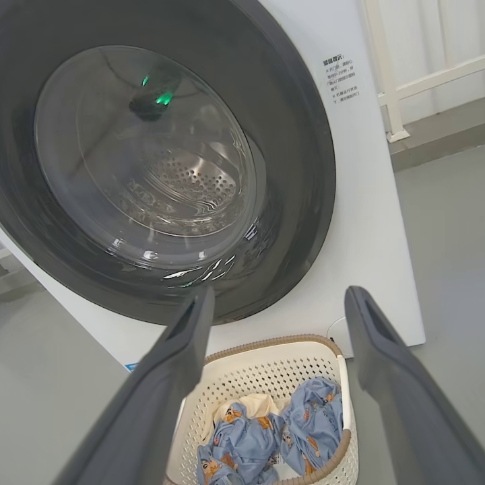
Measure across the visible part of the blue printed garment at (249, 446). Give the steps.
Actual size ≈ 10.4 cm
Edge pixels: (209, 442), (277, 450)
Size in pixels = √((277 - 209)² + (450 - 442)²) = 68 px
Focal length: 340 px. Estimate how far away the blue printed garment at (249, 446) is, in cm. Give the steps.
Distance from the camera = focal length · actual size / size in pixels = 340 · 10.4 / 68 = 52.0 cm
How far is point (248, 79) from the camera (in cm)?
31.9
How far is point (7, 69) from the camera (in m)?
0.36
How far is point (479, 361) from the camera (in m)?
0.53
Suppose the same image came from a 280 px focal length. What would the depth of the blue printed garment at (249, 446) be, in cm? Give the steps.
Distance from the camera = focal length · actual size / size in pixels = 280 · 10.4 / 68 = 42.8 cm
